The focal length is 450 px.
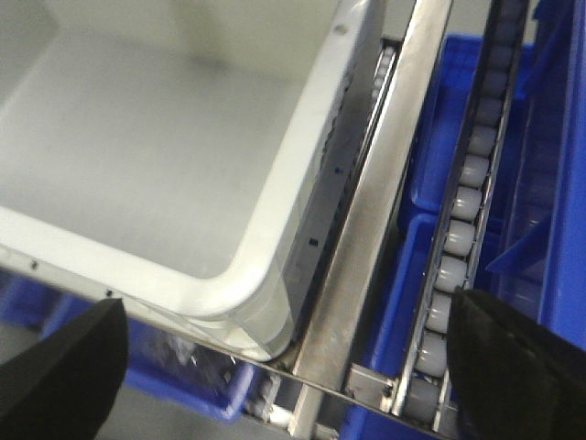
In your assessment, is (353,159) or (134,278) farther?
(353,159)

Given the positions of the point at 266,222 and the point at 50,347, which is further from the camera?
the point at 266,222

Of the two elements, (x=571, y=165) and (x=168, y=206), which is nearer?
(x=571, y=165)

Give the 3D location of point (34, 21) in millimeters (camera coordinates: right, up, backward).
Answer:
(-270, 192, -478)

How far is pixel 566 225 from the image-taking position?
8.96 inches

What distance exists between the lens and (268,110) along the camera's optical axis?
448 millimetres

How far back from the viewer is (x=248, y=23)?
405 millimetres

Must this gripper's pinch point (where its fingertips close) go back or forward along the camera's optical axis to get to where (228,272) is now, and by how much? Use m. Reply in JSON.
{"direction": "forward", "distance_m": 0.054}

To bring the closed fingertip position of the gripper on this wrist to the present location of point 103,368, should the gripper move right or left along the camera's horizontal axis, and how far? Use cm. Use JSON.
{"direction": "left", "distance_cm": 4.2}

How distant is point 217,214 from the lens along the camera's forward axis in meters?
0.405

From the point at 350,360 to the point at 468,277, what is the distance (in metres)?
0.130

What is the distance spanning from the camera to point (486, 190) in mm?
428

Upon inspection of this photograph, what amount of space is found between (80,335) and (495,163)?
0.428m

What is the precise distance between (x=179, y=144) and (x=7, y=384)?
0.383m

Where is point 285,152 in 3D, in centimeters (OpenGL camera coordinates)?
(-0.3, 2.3, -19.5)

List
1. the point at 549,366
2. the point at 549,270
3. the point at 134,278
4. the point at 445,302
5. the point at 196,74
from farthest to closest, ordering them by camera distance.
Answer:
the point at 196,74
the point at 445,302
the point at 549,270
the point at 134,278
the point at 549,366

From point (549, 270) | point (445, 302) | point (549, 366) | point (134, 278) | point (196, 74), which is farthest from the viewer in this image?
point (196, 74)

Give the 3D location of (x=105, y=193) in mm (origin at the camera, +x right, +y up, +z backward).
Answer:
(-174, 10, -425)

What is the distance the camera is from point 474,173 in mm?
437

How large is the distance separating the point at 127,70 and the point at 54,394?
1.512 feet

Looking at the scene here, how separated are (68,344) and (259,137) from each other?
14.12 inches

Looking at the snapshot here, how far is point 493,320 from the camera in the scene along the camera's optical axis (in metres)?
0.099

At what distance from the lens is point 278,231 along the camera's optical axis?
0.592ft

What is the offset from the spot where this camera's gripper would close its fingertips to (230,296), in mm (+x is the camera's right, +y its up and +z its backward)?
(-23, -4, -50)

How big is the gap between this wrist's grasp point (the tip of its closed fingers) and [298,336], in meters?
0.245

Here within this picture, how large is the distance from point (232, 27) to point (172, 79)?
96 millimetres

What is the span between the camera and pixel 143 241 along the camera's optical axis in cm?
39.9
